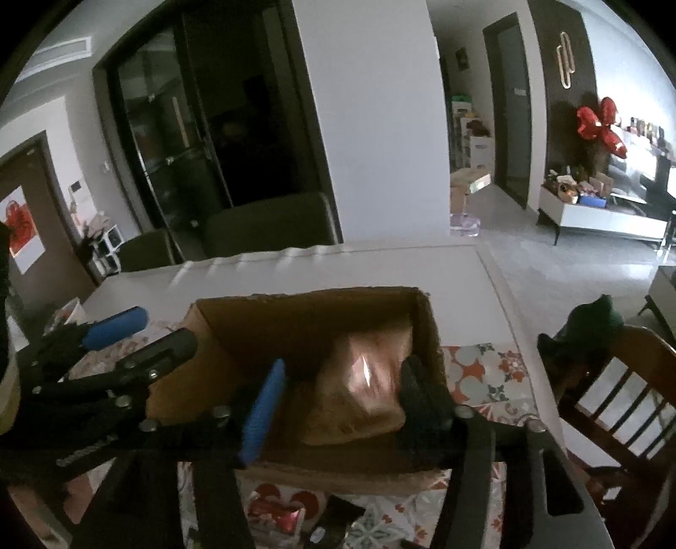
(1) between point (245, 266) and point (195, 206) which is further from camera
Solution: Point (195, 206)
(2) Which is at less depth: point (169, 224) or point (140, 297)?
Solution: Point (140, 297)
(3) Which is at less depth: point (210, 361) or point (543, 201)?
Solution: Point (210, 361)
(4) Point (412, 134) is less than 60 cm from camera, true? Reply YES or NO.
Solution: NO
